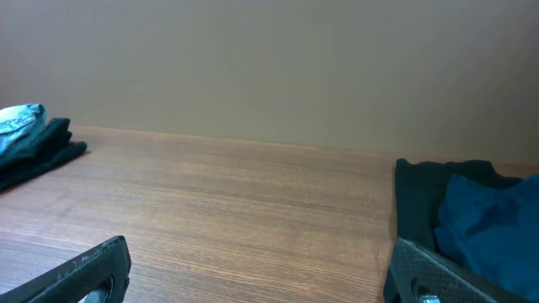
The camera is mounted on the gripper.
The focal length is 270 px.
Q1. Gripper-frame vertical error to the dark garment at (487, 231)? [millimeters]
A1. Down by 159 mm

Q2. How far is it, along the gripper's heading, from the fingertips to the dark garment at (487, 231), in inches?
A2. Roughly 8 in

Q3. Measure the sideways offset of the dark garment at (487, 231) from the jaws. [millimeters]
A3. Right by 271 mm

